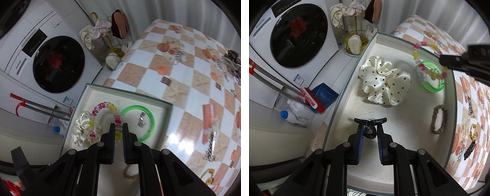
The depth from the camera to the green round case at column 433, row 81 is 6.9 inches.
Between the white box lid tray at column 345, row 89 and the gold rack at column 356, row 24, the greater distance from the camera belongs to the gold rack.
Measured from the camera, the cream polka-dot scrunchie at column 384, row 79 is 4.9 inches away.
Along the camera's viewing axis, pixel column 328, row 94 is 30.0 inches out.
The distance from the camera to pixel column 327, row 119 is 6.2 inches.
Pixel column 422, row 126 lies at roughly 5.8 inches from the camera.
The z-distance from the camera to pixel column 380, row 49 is 7.6 inches.
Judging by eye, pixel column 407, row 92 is 6.4 inches from the camera.
